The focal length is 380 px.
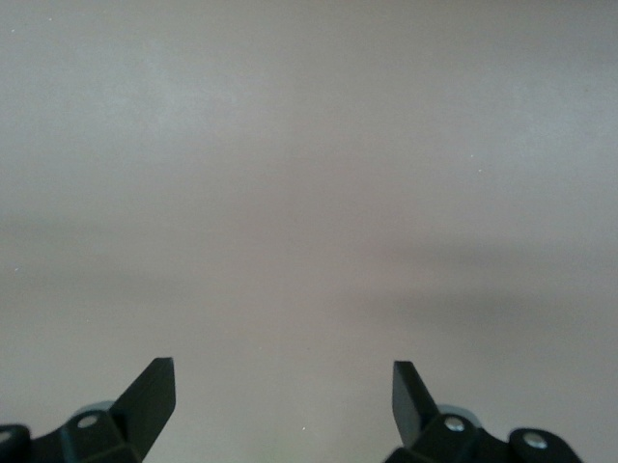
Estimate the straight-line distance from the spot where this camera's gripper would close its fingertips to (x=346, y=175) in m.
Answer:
0.39

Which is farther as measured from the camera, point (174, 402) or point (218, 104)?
point (218, 104)

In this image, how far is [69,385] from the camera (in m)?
0.61

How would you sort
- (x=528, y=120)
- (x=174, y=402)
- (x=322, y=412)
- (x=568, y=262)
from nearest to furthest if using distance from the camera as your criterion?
(x=174, y=402) → (x=528, y=120) → (x=568, y=262) → (x=322, y=412)

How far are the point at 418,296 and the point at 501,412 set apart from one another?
238 mm

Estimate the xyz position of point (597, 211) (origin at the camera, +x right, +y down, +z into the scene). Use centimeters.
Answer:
(40.1, -3.0, 51.9)

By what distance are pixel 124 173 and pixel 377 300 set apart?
0.41 metres

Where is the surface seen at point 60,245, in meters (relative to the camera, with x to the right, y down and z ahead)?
(-0.379, 0.019, 0.559)

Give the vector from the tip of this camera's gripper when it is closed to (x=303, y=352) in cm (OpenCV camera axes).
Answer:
(-0.1, 12.6, 41.4)

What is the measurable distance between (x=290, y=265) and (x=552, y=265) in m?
0.38

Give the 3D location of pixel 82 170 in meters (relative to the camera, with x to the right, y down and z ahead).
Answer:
(-0.331, -0.091, 0.536)

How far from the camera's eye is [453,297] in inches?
21.70

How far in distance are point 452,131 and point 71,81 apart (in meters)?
0.53

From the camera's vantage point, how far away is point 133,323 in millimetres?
580

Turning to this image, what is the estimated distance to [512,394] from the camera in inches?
22.73

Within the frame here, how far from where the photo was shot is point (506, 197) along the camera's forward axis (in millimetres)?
520

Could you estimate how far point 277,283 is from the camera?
21.98 inches

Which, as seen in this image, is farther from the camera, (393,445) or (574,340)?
(393,445)

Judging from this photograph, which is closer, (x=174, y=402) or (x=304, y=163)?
(x=174, y=402)

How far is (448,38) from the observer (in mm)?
484

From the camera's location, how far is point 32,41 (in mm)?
505

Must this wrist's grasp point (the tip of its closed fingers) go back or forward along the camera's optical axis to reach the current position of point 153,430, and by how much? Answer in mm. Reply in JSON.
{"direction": "back", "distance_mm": 33}

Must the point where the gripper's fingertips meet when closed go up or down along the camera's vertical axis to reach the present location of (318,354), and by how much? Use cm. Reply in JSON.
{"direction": "down", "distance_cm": 12.9}

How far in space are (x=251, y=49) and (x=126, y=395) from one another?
1.574 feet

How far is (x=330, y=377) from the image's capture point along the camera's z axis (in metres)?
0.58

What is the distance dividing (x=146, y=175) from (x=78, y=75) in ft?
0.53

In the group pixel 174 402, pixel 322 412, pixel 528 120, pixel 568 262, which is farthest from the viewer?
pixel 322 412
